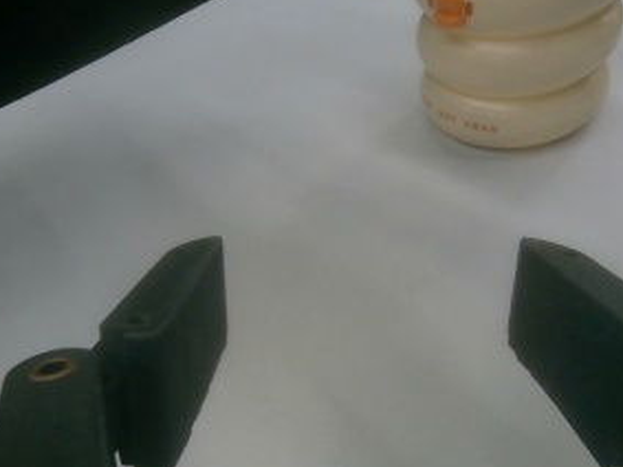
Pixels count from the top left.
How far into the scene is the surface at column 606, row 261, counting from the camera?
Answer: roughly 7.9 inches
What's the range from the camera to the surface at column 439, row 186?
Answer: roughly 10.1 inches
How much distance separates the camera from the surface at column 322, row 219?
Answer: roughly 10.1 inches
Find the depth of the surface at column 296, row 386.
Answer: roughly 7.7 inches
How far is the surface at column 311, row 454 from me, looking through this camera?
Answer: roughly 6.9 inches
